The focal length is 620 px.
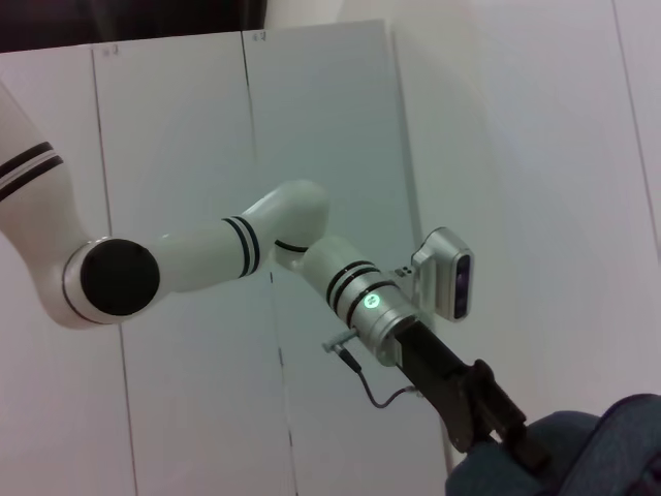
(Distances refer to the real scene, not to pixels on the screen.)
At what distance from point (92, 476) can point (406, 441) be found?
76.1 cm

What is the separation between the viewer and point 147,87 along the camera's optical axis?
1560 millimetres

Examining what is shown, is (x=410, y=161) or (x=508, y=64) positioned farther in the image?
(x=410, y=161)

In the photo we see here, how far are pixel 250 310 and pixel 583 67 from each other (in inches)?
38.29

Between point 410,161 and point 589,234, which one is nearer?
point 589,234

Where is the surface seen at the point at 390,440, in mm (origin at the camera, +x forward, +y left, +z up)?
(1541, -132, -467)

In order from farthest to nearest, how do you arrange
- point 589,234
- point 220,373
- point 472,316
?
point 220,373 → point 472,316 → point 589,234

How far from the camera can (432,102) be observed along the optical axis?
4.442 ft

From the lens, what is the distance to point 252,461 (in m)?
1.538

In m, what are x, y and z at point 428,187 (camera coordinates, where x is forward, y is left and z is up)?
(1.433, -0.208, 0.145)

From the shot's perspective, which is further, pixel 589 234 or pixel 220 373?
pixel 220 373

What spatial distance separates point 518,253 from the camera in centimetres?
106.3

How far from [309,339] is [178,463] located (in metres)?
0.434

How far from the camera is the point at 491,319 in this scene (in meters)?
1.199

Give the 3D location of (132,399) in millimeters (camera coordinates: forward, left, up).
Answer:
(1528, 496, -361)

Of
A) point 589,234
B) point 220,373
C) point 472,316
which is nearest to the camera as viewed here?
point 589,234

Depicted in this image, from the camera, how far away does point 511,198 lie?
1064mm

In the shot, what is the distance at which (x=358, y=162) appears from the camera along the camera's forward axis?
5.118ft

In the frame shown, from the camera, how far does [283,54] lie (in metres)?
1.575

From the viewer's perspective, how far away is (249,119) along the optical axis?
156.3 cm

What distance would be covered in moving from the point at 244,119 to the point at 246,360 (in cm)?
59.8

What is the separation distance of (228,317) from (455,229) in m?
0.607

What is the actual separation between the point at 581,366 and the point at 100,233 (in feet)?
3.742
